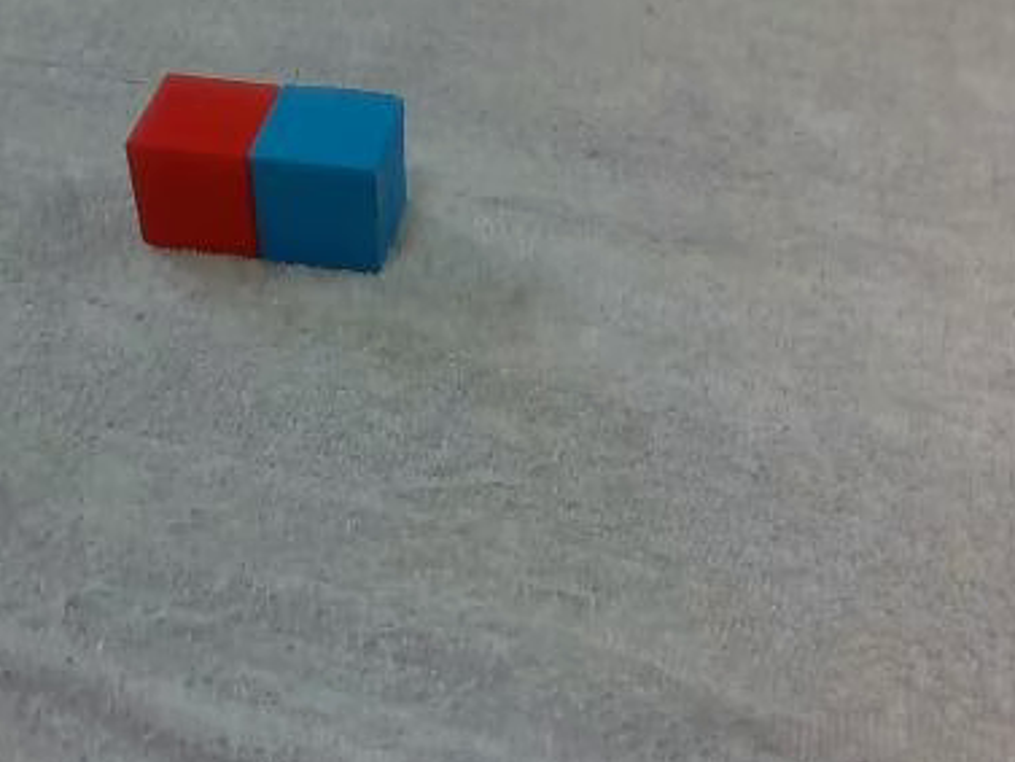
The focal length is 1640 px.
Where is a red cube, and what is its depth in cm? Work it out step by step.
Location: (189, 149)
Endpoints: (186, 246), (207, 78)
Size in pixels = sqrt((207 - 186)^2 + (246 - 78)^2) = 169 px
Physical size: about 5.4 cm
Distance from the camera = focal length * physical size / size in pixels = 1640 * 5.4 / 169 = 52.4 cm
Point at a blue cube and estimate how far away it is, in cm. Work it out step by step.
Location: (327, 154)
Endpoints: (328, 87), (328, 265)
Size in pixels = 265 - 87 = 178 px
Physical size: about 5.6 cm
Distance from the camera = focal length * physical size / size in pixels = 1640 * 5.6 / 178 = 51.6 cm
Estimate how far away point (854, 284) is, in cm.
50.5
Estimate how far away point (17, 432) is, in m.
0.472
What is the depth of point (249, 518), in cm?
44.5
